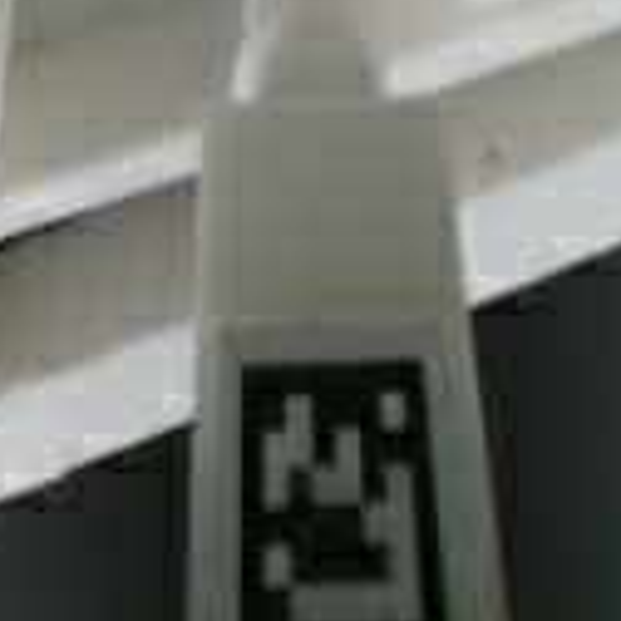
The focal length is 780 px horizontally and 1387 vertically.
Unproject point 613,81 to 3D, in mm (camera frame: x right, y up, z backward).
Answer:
(68, 29, -179)

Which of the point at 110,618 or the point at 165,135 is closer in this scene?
the point at 165,135

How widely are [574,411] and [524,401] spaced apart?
1.9 centimetres

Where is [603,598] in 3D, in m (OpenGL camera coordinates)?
(0.119, -0.066, -0.318)

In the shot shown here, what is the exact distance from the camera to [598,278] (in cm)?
23.4

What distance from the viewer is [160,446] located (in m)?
0.24

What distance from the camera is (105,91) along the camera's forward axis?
17.1cm

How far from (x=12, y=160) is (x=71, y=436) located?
45mm

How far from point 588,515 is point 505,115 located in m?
0.14

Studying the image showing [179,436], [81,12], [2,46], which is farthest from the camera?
[179,436]

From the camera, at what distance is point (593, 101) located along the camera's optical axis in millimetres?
179

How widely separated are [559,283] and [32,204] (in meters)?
0.15

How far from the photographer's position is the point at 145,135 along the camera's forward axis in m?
0.17

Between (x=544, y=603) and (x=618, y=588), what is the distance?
0.03 meters

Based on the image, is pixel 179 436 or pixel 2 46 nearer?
pixel 2 46

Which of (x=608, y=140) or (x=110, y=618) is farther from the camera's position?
(x=110, y=618)

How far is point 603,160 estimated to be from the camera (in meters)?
0.17

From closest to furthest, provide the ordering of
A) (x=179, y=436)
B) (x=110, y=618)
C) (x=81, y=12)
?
(x=81, y=12) < (x=179, y=436) < (x=110, y=618)

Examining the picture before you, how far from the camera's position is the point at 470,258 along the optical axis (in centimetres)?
18.4

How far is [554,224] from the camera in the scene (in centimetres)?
18.2

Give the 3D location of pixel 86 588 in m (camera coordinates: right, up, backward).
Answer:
(-0.080, -0.056, -0.274)

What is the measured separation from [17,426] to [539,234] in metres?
0.13

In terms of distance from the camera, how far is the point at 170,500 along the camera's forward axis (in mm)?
257
